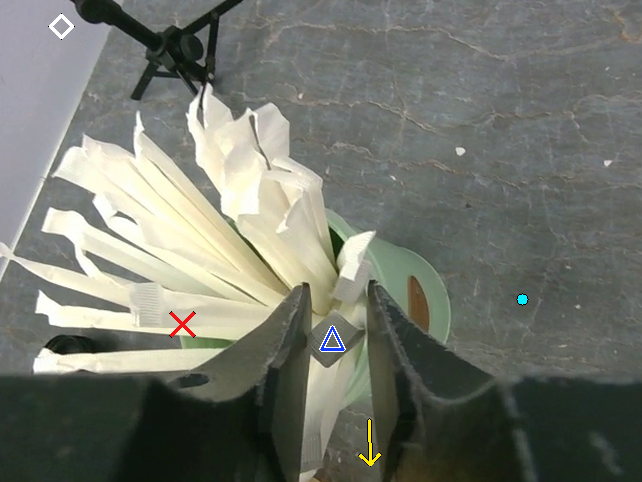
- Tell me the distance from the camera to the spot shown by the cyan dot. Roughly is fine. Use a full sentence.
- The depth of the spot shown by the cyan dot is 0.30 m.
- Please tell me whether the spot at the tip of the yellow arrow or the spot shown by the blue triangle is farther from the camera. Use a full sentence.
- Looking at the spot at the tip of the yellow arrow and the spot shown by the blue triangle, the one further back is the spot at the tip of the yellow arrow.
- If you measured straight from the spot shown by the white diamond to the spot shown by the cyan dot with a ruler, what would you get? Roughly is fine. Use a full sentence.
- The spot shown by the white diamond and the spot shown by the cyan dot are 0.63 m apart.
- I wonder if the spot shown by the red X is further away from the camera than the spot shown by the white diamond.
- no
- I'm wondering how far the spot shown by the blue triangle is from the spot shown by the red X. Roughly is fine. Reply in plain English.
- Straight-line distance, the spot shown by the red X to the spot shown by the blue triangle: 0.05 m.
